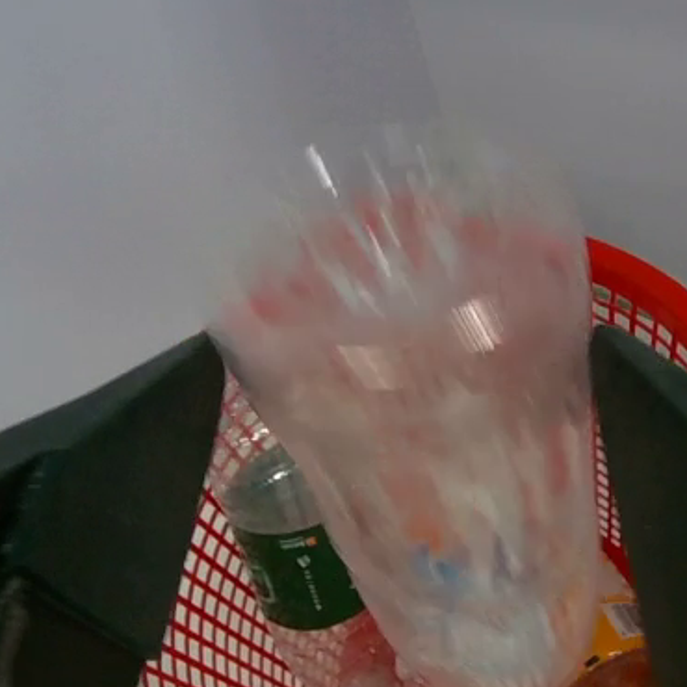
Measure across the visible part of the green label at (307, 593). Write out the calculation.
True span ≈ 4.2 cm
Opposite edges: (285, 533), (320, 628)
Apparent span = sqrt((320 - 285)^2 + (628 - 533)^2) = 101 px
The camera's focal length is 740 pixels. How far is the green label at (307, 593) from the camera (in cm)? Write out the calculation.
Distance = focal length * true span / apparent span = 740 * 4.2 / 101 = 30.8 cm
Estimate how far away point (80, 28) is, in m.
0.416
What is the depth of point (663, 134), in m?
0.492
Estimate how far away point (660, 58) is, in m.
0.456
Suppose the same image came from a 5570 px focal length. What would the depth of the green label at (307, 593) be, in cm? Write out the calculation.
Distance = focal length * true span / apparent span = 5570 * 4.2 / 101 = 231.6 cm
